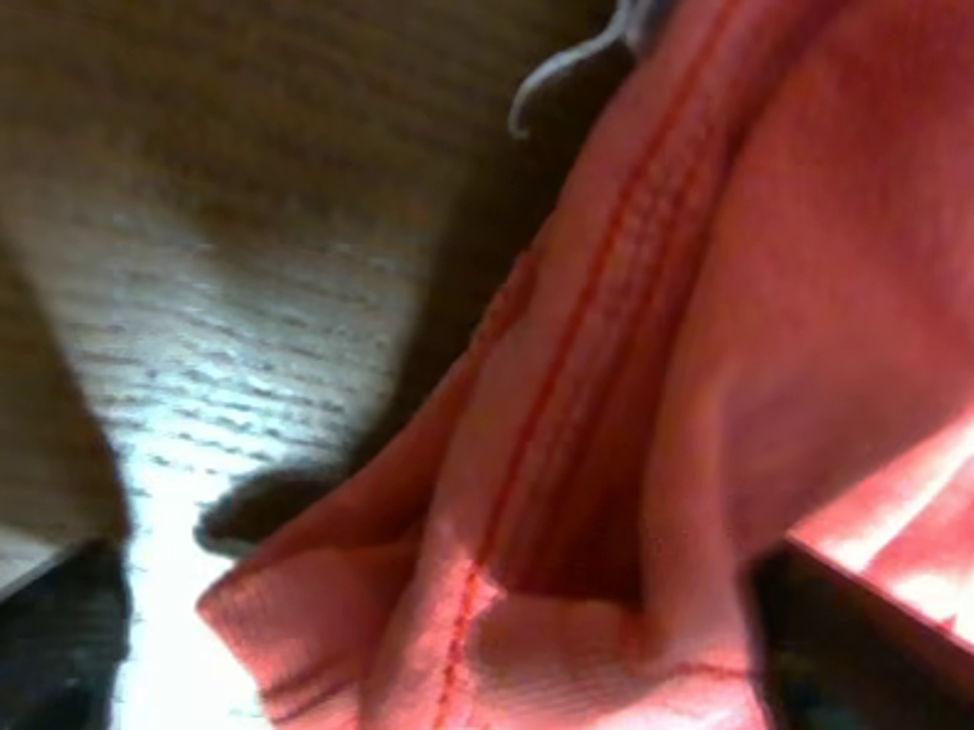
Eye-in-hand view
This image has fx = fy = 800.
Question: Compute the distance from the fingertips to the red fabric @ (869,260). Answer in cm.
Answer: roughly 6 cm

